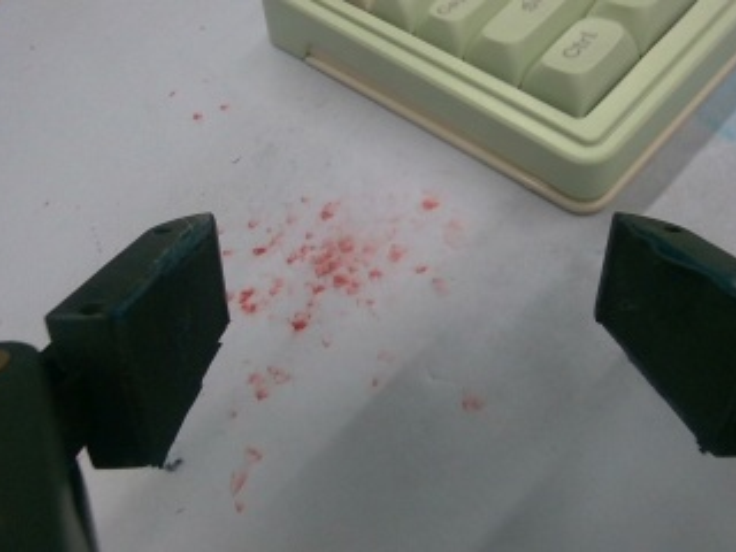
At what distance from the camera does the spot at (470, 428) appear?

The distance between the camera and the spot at (470, 428) comes out to 113 millimeters.

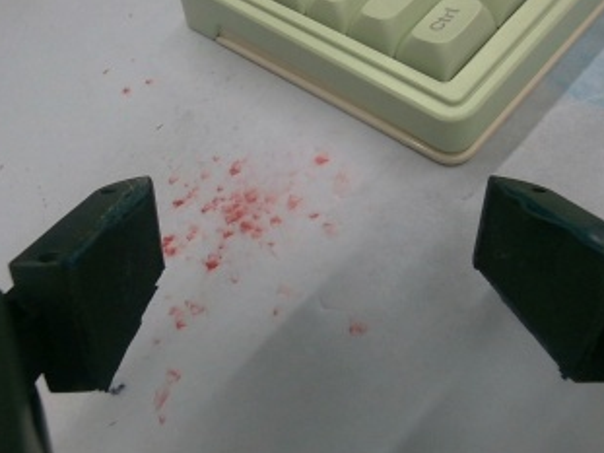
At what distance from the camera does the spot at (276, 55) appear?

The distance between the camera and the spot at (276, 55) comes out to 156 millimeters.

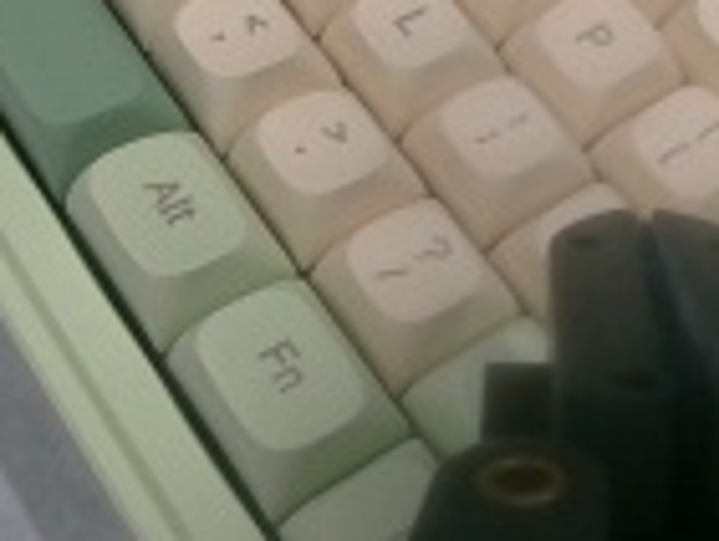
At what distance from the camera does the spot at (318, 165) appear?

The distance between the camera and the spot at (318, 165) comes out to 130 millimeters.

